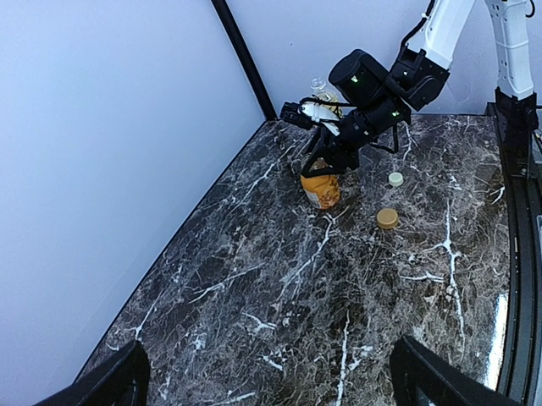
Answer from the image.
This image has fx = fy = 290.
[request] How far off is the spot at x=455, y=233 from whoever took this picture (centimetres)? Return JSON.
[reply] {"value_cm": 41.2}
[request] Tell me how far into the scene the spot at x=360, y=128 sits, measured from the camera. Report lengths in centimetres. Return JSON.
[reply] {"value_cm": 40.8}
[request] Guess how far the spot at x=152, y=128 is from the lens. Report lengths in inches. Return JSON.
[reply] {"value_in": 25.8}
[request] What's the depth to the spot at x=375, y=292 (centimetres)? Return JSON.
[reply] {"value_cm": 40.7}
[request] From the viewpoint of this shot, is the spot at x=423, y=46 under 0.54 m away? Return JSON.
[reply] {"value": true}
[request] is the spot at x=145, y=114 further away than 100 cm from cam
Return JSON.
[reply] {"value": false}
